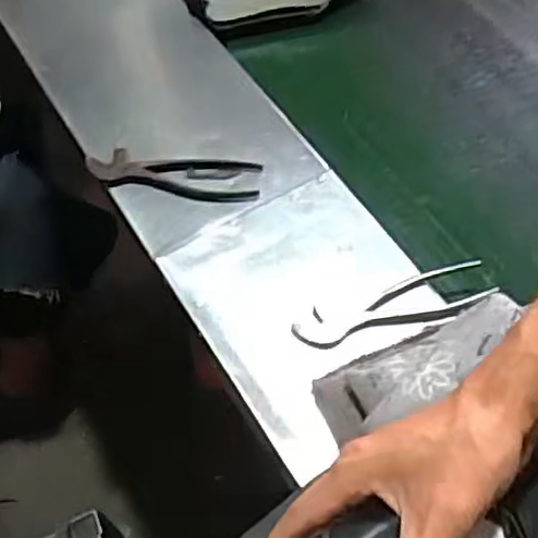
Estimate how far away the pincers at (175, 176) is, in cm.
78.4
